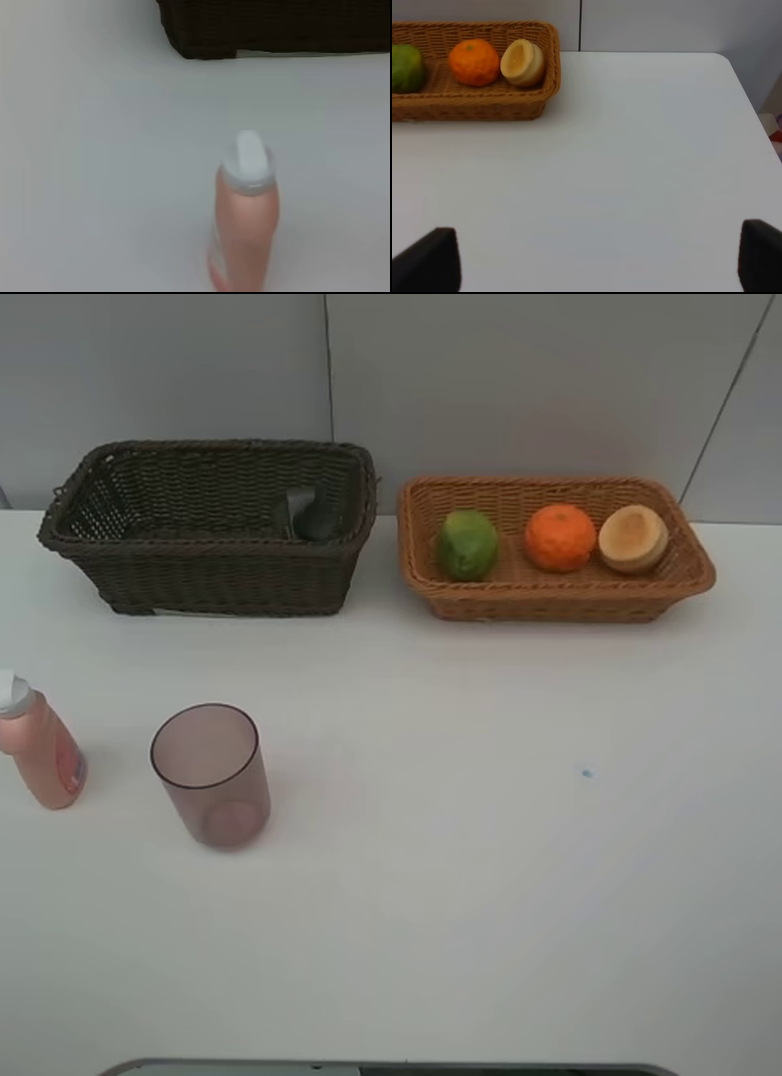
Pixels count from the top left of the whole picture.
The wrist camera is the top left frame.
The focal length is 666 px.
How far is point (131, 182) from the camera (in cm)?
46.1
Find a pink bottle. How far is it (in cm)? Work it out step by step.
Pixel: (245, 225)
Endpoints: (215, 215), (278, 222)
Span in the image = √((278 - 215)² + (222 - 215)²) = 63 px
Actual span ≈ 3.5 cm
Distance = focal length · actual span / span in the image = 666 · 3.5 / 63 = 37.0 cm
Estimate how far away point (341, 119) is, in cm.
50.3
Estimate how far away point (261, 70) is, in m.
0.53
